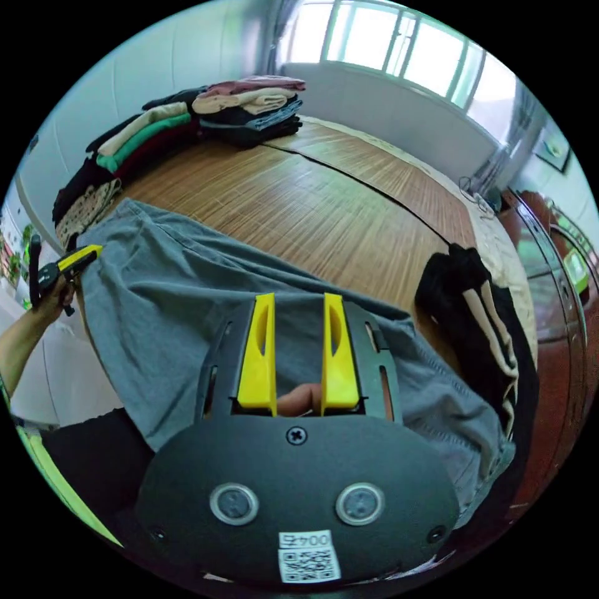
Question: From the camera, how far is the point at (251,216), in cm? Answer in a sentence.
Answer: From where the picture was taken, the point at (251,216) is about 33.7 cm away.

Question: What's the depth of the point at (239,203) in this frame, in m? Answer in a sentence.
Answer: The distance between the lens and the point at (239,203) is 0.355 m.

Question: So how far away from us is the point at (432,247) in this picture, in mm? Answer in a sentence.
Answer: In this image, the depth of the point at (432,247) is roughly 391 mm.

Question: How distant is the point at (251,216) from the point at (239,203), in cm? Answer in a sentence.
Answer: The point at (251,216) lies at a distance from the point at (239,203) of about 6.4 cm.

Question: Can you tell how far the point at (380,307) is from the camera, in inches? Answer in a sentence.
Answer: In this image, the depth of the point at (380,307) is roughly 9.6 in.

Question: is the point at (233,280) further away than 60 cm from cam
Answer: No.

